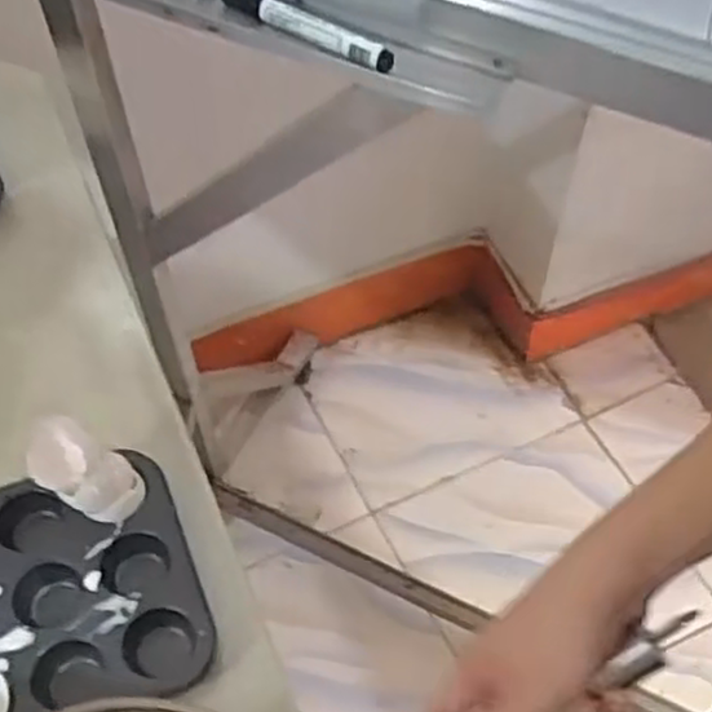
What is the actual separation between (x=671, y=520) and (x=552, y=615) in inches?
2.61

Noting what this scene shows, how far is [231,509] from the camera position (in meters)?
1.392

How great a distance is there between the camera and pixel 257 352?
5.175 ft

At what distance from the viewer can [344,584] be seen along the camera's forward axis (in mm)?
1446

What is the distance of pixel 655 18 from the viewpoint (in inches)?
23.89

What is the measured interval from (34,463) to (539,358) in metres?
1.121

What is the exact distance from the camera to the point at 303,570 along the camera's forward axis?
4.689 ft

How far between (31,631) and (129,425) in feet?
0.616

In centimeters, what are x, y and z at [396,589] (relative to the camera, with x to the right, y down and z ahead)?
(5.9, 34.2, 131.1)

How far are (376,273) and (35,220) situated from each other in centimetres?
75.8

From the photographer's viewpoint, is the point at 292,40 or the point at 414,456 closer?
the point at 292,40

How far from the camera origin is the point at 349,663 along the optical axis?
4.317 feet

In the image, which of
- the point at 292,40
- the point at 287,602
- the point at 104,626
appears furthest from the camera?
the point at 287,602

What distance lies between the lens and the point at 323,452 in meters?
1.505

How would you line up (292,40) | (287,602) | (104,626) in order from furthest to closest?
(287,602), (292,40), (104,626)

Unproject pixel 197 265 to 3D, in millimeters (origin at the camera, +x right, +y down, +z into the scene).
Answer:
(-226, -117, 1382)

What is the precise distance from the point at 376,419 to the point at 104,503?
95.7cm

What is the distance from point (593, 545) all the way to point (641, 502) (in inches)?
1.10

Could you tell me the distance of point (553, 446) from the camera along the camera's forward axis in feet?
5.011

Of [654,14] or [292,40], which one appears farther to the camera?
[292,40]

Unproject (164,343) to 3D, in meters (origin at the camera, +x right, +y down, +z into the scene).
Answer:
(-0.239, -0.008, 1.194)

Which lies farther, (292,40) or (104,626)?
(292,40)

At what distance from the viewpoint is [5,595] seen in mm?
595
